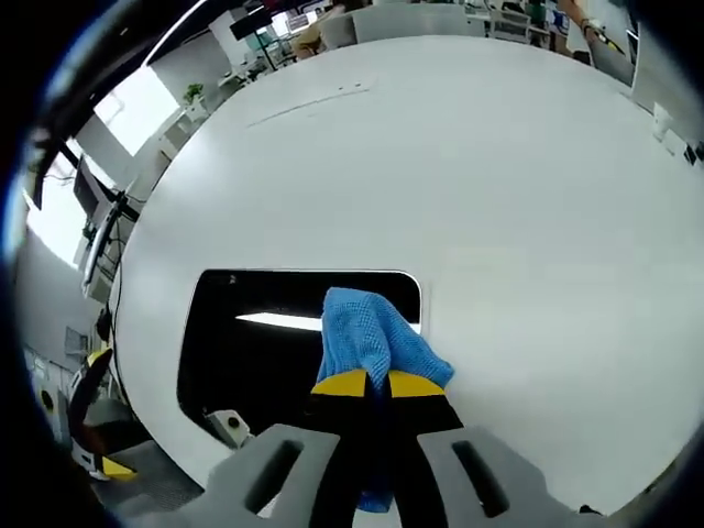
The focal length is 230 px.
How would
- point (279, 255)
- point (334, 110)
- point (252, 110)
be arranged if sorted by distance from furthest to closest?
point (252, 110), point (334, 110), point (279, 255)

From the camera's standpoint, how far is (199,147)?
414mm

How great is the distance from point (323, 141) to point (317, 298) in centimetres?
19.5

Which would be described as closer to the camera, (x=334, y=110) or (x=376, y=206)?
(x=376, y=206)

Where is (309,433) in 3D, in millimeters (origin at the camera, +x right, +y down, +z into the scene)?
(-17, 50, 55)

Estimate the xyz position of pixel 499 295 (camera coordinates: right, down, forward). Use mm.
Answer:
(87, 18, 131)

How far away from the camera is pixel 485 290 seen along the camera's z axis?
0.135 meters

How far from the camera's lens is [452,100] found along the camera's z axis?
9.14 inches

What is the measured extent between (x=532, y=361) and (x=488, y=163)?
16.9 centimetres

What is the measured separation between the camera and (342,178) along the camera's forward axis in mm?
207

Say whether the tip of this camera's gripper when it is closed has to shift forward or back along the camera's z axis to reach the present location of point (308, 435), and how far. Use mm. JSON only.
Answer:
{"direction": "back", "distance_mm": 73}

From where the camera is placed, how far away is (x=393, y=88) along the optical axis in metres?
0.276

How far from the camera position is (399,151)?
205mm

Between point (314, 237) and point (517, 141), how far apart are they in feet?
0.763

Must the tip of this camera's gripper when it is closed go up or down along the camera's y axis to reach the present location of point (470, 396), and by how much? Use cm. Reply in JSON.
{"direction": "down", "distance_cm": 2.1}

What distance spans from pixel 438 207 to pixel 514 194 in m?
0.070

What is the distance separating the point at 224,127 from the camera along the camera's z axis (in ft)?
1.352

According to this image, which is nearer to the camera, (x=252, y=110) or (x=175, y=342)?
(x=175, y=342)

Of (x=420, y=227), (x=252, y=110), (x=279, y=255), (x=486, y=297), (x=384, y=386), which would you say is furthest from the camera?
(x=252, y=110)

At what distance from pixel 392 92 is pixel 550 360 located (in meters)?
0.368

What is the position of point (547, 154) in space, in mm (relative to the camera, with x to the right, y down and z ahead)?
(192, -119, 165)

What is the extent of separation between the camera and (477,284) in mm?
138

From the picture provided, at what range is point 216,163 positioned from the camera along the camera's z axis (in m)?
0.319

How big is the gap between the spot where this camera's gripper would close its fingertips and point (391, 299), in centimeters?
3.9

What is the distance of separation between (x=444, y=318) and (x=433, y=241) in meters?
0.055

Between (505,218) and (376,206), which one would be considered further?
(376,206)

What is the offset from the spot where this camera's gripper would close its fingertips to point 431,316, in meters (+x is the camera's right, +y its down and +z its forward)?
(0.030, -0.025, 0.009)
